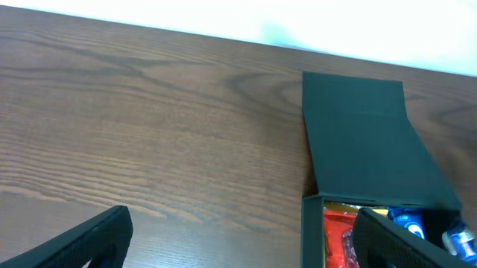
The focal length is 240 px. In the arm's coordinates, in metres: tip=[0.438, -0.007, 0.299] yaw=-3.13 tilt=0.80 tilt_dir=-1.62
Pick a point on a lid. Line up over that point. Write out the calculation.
Lid: at (375, 167)
Where the gripper would land: (226, 219)
Error right in the image ≈ 0.223 m
Error up in the image ≈ 0.076 m
Image right, in the arm's axes = (cos(yaw), sin(yaw)) = (cos(-3.13), sin(-3.13)) = (-1.000, -0.012)
Image up, in the arm's axes = (-sin(yaw), cos(yaw)) = (0.012, -1.000)
Move = error right × image right + error up × image up = 0.223 × (-1.000, -0.012) + 0.076 × (0.012, -1.000) = (-0.222, -0.079) m
Target = tip + move = (0.438, -0.007) + (-0.222, -0.079) = (0.216, -0.086) m
Length of the move = √((-0.222)² + (-0.079)²) = 0.236 m
Lined up before moving (within 0.02 m)? 0.236 ≥ 0.02, so no
